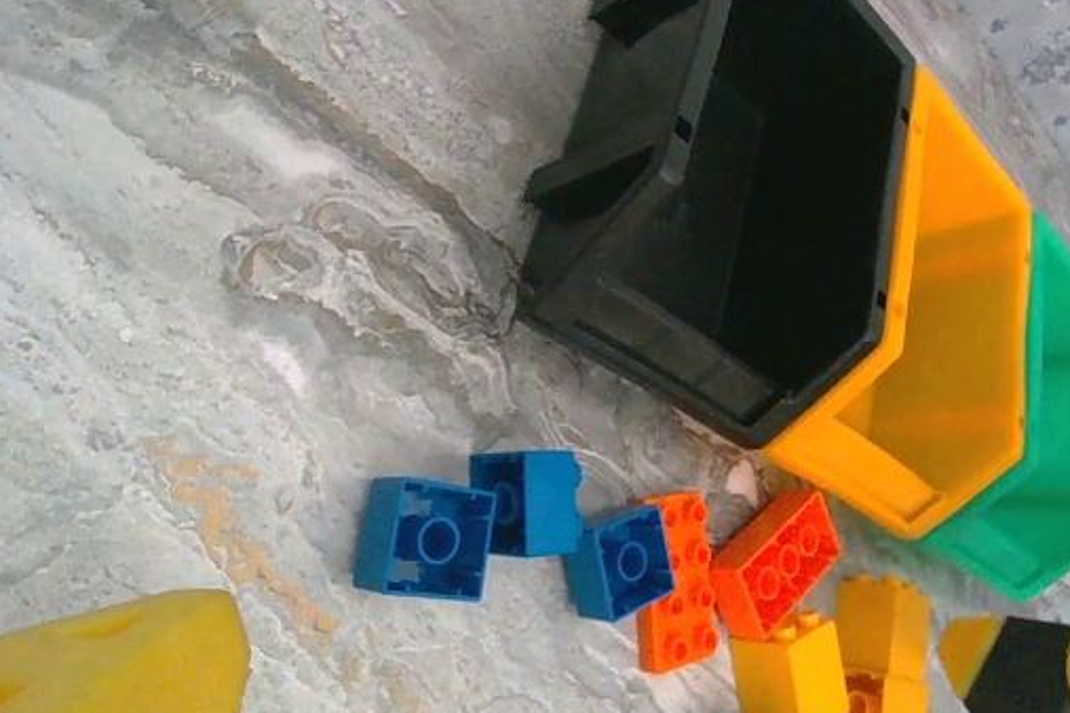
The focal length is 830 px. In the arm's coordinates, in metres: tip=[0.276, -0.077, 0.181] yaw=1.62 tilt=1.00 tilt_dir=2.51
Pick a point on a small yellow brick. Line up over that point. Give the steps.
Small yellow brick: pixel (788, 673)
Where the gripper would land: (198, 583)
Error right in the picture ≈ 0.208 m
Error up in the picture ≈ -0.038 m
Picture right, in the arm's axes = (cos(yaw), sin(yaw)) = (cos(1.62), sin(1.62)) = (-0.049, 0.999)
Picture up, in the arm's axes = (-sin(yaw), cos(yaw)) = (-0.999, -0.049)
Move = error right × picture right + error up × picture up = 0.208 × (-0.049, 0.999) + (-0.038) × (-0.999, -0.049) = (0.028, 0.210) m
Target = tip + move = (0.276, -0.077) + (0.028, 0.210) = (0.304, 0.133) m
Length of the move = √(0.028² + 0.210²) = 0.212 m
Lined up to begin with (within 0.02 m)? 0.212 ≥ 0.02, so no
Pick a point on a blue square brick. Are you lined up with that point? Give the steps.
Blue square brick: pixel (427, 530)
Where the gripper would land: (198, 583)
Error right in the picture ≈ 0.055 m
Error up in the picture ≈ 0.014 m
Picture right, in the arm's axes = (cos(yaw), sin(yaw)) = (cos(1.62), sin(1.62)) = (-0.049, 0.999)
Picture up, in the arm's axes = (-sin(yaw), cos(yaw)) = (-0.999, -0.049)
Move = error right × picture right + error up × picture up = 0.055 × (-0.049, 0.999) + 0.014 × (-0.999, -0.049) = (-0.017, 0.054) m
Target = tip + move = (0.276, -0.077) + (-0.017, 0.054) = (0.259, -0.023) m
Length of the move = √((-0.017)² + 0.054²) = 0.057 m
Lined up (within 0.02 m)? 0.057 ≥ 0.02, so no
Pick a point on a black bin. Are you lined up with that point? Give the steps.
Black bin: pixel (716, 199)
Where the gripper would land: (198, 583)
Error right in the picture ≈ 0.192 m
Error up in the picture ≈ 0.161 m
Picture right, in the arm's axes = (cos(yaw), sin(yaw)) = (cos(1.62), sin(1.62)) = (-0.049, 0.999)
Picture up, in the arm's axes = (-sin(yaw), cos(yaw)) = (-0.999, -0.049)
Move = error right × picture right + error up × picture up = 0.192 × (-0.049, 0.999) + 0.161 × (-0.999, -0.049) = (-0.170, 0.184) m
Target = tip + move = (0.276, -0.077) + (-0.170, 0.184) = (0.106, 0.107) m
Length of the move = √((-0.170)² + 0.184²) = 0.251 m
Lined up (within 0.02 m)? 0.251 ≥ 0.02, so no
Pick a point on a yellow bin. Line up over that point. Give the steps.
Yellow bin: pixel (919, 429)
Where the gripper would land: (198, 583)
Error right in the picture ≈ 0.311 m
Error up in the picture ≈ 0.067 m
Picture right, in the arm's axes = (cos(yaw), sin(yaw)) = (cos(1.62), sin(1.62)) = (-0.049, 0.999)
Picture up, in the arm's axes = (-sin(yaw), cos(yaw)) = (-0.999, -0.049)
Move = error right × picture right + error up × picture up = 0.311 × (-0.049, 0.999) + 0.067 × (-0.999, -0.049) = (-0.082, 0.307) m
Target = tip + move = (0.276, -0.077) + (-0.082, 0.307) = (0.194, 0.230) m
Length of the move = √((-0.082)² + 0.307²) = 0.318 m
Lined up to begin with (within 0.02 m)? 0.318 ≥ 0.02, so no
